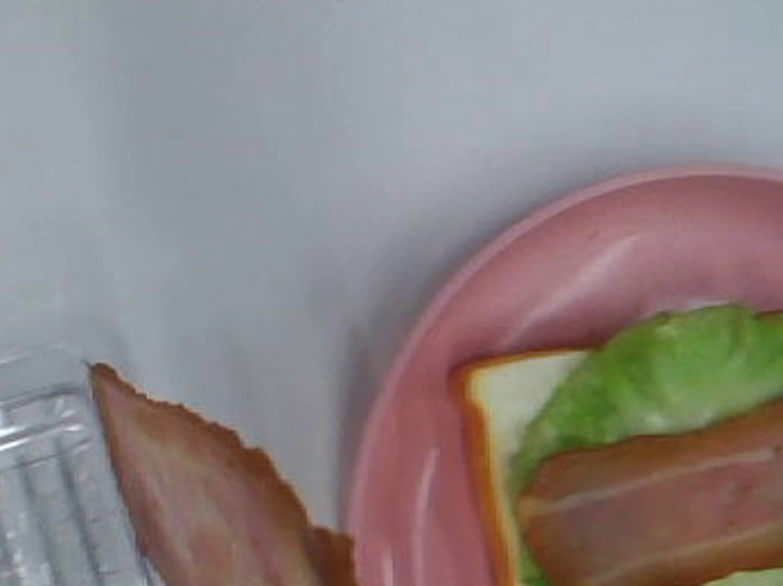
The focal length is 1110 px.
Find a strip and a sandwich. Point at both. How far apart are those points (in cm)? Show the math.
Strip: pixel (635, 521), depth ≈ 30.3 cm
Sandwich: pixel (720, 494), depth ≈ 30.9 cm
Gap in the image plane ≈ 2.6 cm
Depth gap = 30.9 - 30.3 = 0.6 cm
Distance = √(gap in the image plane² + depth gap²) = √(2.6² + 0.6²) = 2.7 cm
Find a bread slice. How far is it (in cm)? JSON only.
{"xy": [499, 393], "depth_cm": 30.7}
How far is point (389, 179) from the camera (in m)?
0.328
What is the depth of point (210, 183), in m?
0.321
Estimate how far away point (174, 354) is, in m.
0.319
